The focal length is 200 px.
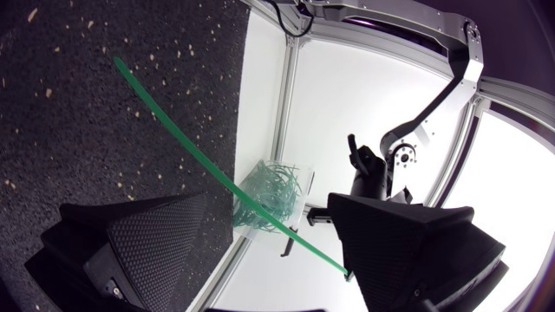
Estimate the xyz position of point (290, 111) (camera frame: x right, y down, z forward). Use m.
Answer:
(0.082, -0.133, 0.739)

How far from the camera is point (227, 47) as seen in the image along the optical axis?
0.885 ft

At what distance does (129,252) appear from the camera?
0.041m

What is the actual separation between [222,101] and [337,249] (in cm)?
69.8

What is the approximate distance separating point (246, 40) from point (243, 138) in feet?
0.729

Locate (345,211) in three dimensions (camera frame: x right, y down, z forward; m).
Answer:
(0.035, 0.030, 0.083)

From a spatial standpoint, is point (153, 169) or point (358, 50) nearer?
point (153, 169)

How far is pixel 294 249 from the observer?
26.59 inches

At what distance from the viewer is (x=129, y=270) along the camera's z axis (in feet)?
0.126

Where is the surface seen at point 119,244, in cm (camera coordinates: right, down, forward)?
(-4.1, 2.7, 3.7)

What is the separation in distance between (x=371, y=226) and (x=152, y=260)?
0.079m

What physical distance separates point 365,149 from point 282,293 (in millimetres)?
519

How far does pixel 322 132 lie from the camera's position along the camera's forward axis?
0.732 m

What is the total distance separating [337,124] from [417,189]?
0.469m

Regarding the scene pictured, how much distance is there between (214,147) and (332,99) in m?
0.508

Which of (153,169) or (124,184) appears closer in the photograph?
(124,184)

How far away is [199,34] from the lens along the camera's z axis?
201 millimetres

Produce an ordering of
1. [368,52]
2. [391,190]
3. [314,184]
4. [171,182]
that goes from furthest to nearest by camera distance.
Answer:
[314,184] → [368,52] → [391,190] → [171,182]

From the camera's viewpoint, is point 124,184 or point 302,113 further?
point 302,113

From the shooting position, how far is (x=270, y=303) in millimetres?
460

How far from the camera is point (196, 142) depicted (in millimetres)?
264

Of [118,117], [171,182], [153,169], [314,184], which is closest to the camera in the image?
[118,117]

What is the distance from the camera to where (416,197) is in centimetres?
67.0
